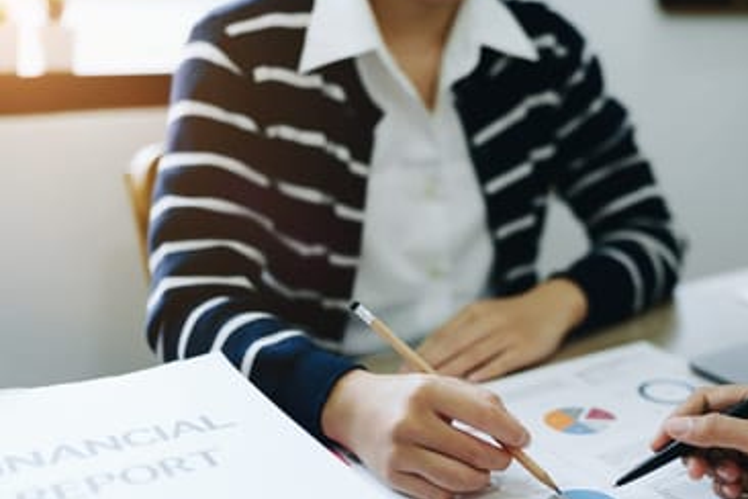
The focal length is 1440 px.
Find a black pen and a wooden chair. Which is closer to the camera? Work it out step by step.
Black pen: at (736, 410), depth: about 95.1 cm
Wooden chair: at (144, 193), depth: about 123.5 cm
Comparison: 95.1 < 123.5
Closer to the camera: black pen
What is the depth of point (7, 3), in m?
1.449
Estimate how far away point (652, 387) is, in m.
1.107
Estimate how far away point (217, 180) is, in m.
1.159
